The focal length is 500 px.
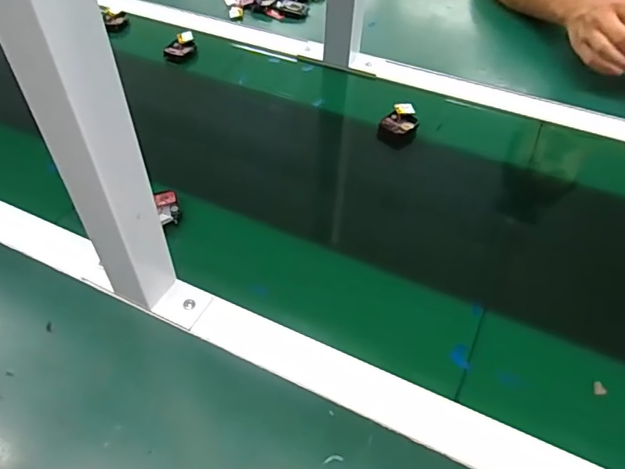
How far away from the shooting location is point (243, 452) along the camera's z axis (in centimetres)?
58.4

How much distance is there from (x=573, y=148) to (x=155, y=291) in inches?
38.87

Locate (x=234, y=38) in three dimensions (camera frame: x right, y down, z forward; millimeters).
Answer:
(-114, -282, 720)

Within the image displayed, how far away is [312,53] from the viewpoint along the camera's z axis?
709 millimetres

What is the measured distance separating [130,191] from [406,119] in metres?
0.372

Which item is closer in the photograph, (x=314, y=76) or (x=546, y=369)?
(x=546, y=369)

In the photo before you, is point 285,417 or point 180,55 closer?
point 285,417

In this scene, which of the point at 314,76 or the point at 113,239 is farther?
the point at 314,76

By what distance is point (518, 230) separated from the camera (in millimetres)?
1203

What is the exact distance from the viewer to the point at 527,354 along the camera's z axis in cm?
41.5

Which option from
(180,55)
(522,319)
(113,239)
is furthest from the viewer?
(522,319)

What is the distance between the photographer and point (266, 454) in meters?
0.593

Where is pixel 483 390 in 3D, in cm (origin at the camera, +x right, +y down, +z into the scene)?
(13.2, 12.1, 39.3)

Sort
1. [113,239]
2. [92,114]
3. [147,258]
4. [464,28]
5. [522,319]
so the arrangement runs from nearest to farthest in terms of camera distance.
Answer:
1. [92,114]
2. [113,239]
3. [147,258]
4. [464,28]
5. [522,319]

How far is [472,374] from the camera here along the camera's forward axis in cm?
40.1

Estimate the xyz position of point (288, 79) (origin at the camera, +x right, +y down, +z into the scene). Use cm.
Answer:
(-3.4, -21.3, 69.2)

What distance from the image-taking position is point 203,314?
42.2cm

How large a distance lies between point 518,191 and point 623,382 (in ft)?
2.725

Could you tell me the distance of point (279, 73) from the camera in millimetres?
695

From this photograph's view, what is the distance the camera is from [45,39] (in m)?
0.241

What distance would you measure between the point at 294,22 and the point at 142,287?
544 mm

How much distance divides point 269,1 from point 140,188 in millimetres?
561

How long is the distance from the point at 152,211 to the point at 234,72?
377mm
